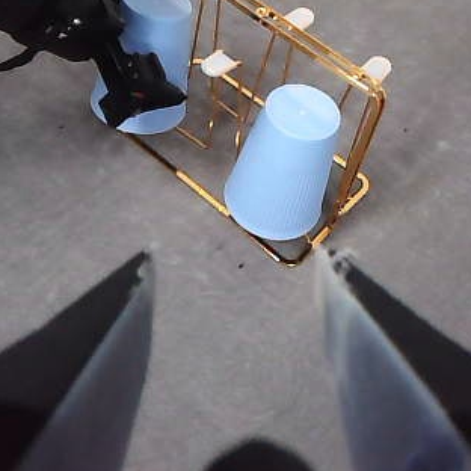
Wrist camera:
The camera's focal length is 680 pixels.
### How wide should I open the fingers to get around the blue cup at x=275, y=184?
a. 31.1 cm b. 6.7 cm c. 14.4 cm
b.

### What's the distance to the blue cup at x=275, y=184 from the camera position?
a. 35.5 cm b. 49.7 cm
b.

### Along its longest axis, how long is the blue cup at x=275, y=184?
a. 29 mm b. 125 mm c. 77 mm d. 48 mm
b.

